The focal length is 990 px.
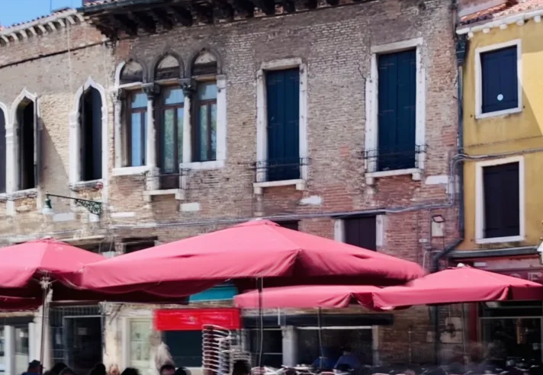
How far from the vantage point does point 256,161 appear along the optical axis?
20446 millimetres

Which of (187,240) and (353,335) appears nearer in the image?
(187,240)

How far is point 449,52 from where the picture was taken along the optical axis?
18660 mm

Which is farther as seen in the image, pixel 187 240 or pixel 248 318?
pixel 248 318

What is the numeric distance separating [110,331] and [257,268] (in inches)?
557

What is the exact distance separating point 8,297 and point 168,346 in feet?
26.8

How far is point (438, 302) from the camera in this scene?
49.7 feet

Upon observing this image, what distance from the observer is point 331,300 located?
46.4 feet

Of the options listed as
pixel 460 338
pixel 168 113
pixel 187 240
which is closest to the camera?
pixel 187 240

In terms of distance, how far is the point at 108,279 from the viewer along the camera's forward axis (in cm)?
998

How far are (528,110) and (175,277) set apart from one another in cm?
1042

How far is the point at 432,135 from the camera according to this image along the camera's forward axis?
1874 cm

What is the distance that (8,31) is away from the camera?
2403 cm

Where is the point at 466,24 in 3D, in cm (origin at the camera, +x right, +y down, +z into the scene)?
(364, -306, 1856)

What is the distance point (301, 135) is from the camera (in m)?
20.0

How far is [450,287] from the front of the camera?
15099 mm

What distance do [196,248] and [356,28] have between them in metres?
10.9

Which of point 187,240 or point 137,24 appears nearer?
point 187,240

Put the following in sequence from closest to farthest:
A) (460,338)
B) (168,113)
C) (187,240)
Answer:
(187,240)
(460,338)
(168,113)

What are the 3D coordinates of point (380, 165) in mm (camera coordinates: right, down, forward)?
(2135, -438, 19311)

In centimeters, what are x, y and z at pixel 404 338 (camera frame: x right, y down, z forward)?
(252, 286, 1873)

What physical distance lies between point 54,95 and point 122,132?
231cm

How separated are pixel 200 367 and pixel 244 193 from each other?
397 cm
